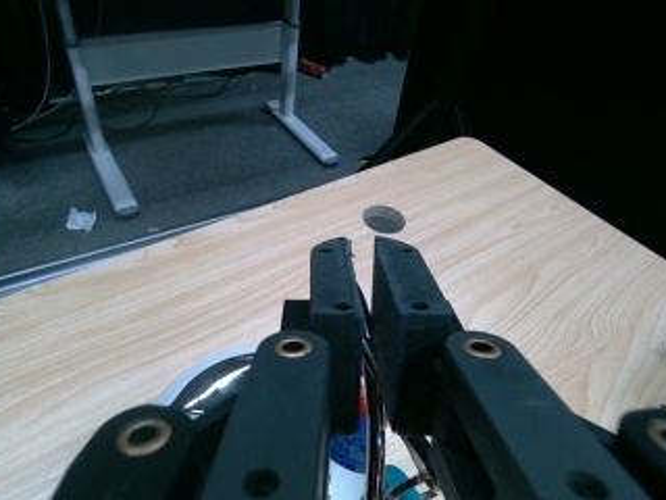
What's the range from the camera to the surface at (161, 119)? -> Depth: 5.9 ft.
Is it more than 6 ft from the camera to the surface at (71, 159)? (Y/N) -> N
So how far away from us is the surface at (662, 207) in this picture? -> The surface at (662, 207) sits about 3.4 ft away.
